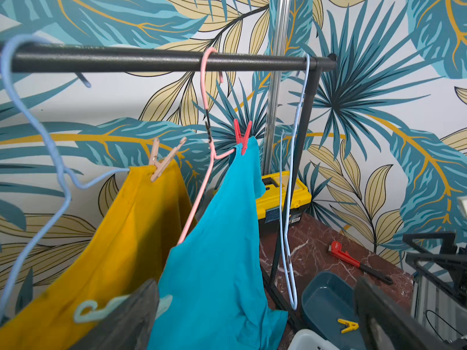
From the camera's view, which side of the tan clothespin located at (161, 165), right or left, is nearer to the gripper?
A: right
B: left
Answer: A: right
Suppose a camera move to centre the yellow t-shirt located at (123, 258) is too large. Which side of centre will the yellow t-shirt located at (123, 258) end up on, left or right?
A: left
B: right
Answer: B: right
Sweeping the red clothespin located at (241, 139) away from the tan clothespin located at (161, 165) means moving it which way in the image, left or right?
A: right
B: left
Answer: A: right
